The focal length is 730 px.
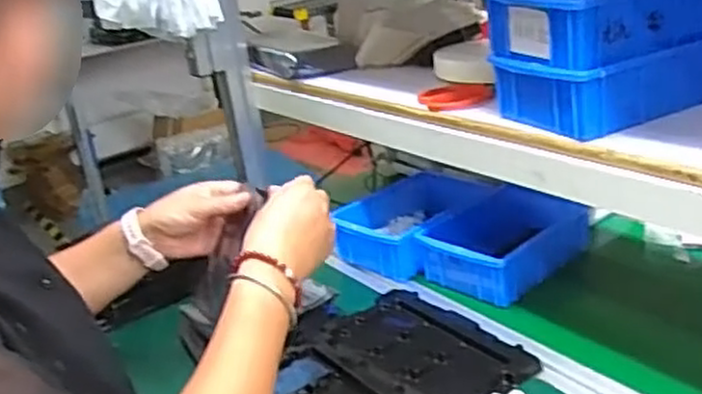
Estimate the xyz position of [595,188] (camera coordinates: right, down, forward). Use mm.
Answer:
(209, -8, 619)

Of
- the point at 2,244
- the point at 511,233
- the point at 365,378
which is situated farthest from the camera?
the point at 511,233

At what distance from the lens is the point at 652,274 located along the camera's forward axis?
877mm

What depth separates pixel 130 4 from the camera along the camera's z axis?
0.87 m

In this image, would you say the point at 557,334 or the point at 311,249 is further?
the point at 557,334

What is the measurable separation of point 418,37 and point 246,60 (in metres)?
0.26

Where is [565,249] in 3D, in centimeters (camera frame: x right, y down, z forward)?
(26.2, 6.3, 89.3)

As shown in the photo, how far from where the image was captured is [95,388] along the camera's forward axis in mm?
565

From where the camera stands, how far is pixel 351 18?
1.05 metres

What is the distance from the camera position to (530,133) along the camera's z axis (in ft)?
2.17

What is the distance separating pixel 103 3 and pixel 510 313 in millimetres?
637

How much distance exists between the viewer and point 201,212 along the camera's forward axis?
745 millimetres

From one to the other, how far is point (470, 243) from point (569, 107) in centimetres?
32.3

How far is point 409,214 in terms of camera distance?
1022 millimetres

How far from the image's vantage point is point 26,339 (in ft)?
1.65

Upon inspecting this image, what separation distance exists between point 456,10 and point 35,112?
26.10 inches

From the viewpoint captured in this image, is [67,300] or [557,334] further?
[557,334]

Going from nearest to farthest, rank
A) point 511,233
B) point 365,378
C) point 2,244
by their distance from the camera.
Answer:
point 2,244, point 365,378, point 511,233

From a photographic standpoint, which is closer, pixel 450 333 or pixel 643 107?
pixel 643 107

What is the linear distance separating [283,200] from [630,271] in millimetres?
470

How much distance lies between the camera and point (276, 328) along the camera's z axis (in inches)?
23.20

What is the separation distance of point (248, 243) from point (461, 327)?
0.900 ft

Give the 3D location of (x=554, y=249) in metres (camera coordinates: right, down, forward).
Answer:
(0.243, 0.061, 0.872)
